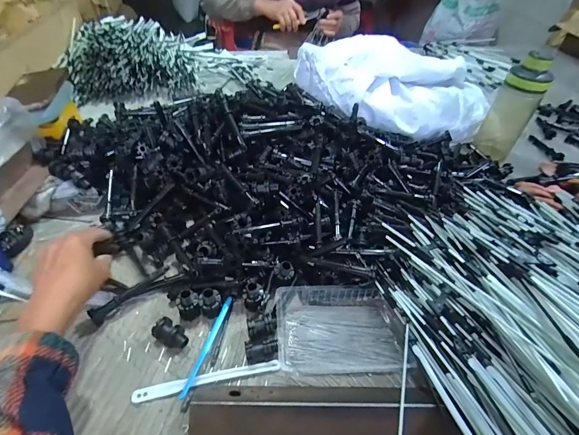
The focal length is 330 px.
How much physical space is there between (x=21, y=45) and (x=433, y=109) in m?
0.80

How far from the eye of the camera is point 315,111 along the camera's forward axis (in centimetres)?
55.7

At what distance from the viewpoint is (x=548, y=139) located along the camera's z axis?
75.5cm

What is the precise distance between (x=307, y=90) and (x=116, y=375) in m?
0.52

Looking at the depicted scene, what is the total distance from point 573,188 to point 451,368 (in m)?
0.47

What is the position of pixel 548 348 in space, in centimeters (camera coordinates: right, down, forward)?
(20.7, 10.5, 26.2)

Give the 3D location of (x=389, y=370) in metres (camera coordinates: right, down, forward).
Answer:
(0.104, 0.159, 0.341)

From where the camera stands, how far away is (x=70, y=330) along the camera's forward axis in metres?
0.36

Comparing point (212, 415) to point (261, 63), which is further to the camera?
point (261, 63)

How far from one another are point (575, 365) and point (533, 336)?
0.103 feet

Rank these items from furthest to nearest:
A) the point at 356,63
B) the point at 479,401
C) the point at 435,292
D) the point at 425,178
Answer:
the point at 356,63
the point at 425,178
the point at 435,292
the point at 479,401

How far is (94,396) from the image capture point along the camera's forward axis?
31.1cm

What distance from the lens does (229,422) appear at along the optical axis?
28.9 centimetres

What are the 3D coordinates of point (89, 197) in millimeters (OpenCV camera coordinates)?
(-302, -30, 494)

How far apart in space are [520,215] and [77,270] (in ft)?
1.58

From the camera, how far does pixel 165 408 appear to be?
0.31 meters

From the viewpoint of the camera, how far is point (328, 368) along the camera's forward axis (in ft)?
1.12

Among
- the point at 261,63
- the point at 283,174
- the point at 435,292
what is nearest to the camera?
the point at 435,292

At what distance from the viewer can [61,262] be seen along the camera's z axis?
33.7 cm

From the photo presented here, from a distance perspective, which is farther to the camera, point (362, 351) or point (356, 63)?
point (356, 63)

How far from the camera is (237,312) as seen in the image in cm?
38.5

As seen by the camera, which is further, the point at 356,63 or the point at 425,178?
the point at 356,63

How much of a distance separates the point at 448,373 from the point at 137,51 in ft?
2.86
